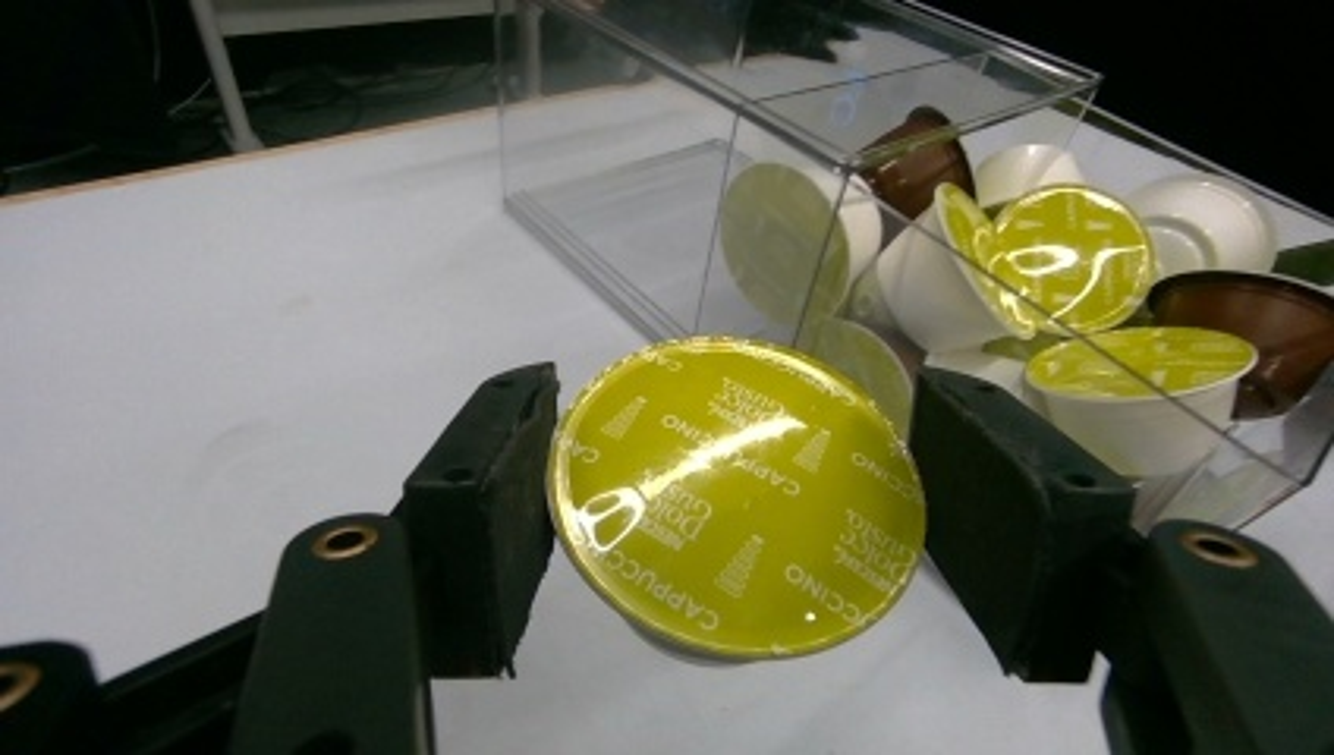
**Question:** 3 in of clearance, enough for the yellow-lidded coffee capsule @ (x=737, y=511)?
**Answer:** Yes

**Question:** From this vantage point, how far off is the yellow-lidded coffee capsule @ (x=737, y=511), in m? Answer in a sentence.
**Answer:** Looking through the camera, the yellow-lidded coffee capsule @ (x=737, y=511) is about 0.092 m away.

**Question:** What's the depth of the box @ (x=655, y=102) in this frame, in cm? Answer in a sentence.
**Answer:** From the lens, the box @ (x=655, y=102) is about 29.7 cm away.

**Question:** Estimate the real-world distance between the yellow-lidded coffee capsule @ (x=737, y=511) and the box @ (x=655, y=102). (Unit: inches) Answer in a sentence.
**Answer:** The distance separating the yellow-lidded coffee capsule @ (x=737, y=511) and the box @ (x=655, y=102) is roughly 9.8 in.

